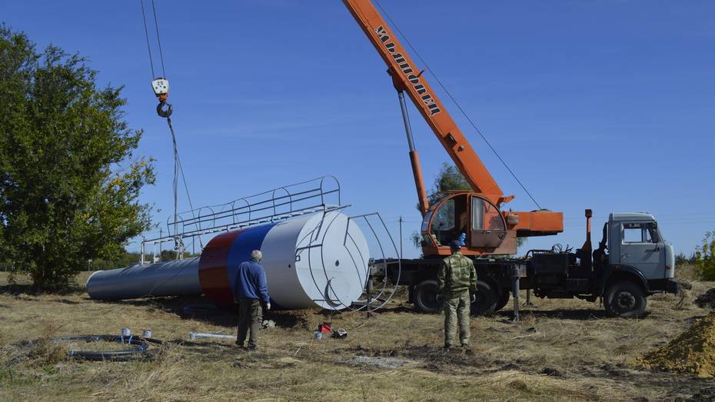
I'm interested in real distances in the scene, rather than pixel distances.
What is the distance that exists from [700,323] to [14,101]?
71.4 ft

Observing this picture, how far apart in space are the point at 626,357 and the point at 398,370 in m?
3.85

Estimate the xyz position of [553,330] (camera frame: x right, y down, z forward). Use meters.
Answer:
(4.10, 2.73, 15.09)

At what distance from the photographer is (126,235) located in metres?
25.6

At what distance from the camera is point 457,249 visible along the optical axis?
12.9 m

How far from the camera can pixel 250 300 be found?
41.8 feet

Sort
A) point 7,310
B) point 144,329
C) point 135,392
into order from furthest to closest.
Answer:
1. point 7,310
2. point 144,329
3. point 135,392

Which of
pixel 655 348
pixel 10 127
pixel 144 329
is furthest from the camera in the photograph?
pixel 10 127

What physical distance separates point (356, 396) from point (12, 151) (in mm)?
19614

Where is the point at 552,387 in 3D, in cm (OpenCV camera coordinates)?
(240, 229, 885)

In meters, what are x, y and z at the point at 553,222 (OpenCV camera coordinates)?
(5.37, 0.59, 19.67)

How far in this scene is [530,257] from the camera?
1944 centimetres

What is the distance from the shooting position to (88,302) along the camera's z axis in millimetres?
23219

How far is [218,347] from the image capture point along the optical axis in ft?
42.2

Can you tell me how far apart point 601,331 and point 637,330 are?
847 mm

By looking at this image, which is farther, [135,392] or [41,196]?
[41,196]

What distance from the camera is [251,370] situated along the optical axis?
1028 cm

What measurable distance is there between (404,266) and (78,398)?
11.8 m

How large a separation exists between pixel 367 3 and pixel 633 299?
10.9 m

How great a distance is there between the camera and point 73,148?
80.6 feet

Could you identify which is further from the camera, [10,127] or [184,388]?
[10,127]

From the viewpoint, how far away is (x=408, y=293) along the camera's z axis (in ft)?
67.9

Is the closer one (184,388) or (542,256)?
(184,388)
